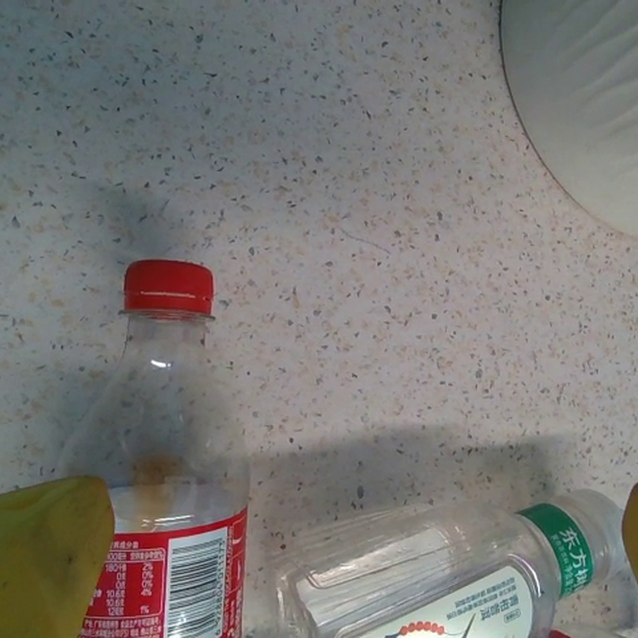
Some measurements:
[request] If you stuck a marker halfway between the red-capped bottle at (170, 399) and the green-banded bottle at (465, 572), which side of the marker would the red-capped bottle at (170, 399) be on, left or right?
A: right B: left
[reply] B: left
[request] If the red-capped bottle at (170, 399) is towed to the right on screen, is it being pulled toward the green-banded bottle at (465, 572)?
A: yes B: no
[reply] A: yes
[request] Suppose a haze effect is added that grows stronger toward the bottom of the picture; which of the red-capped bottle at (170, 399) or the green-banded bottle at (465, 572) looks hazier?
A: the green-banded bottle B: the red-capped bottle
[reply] A: the green-banded bottle
